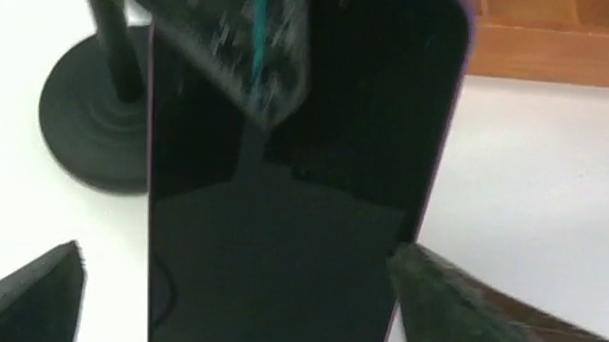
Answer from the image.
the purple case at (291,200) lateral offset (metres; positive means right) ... +0.013
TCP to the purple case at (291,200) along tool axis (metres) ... 0.012
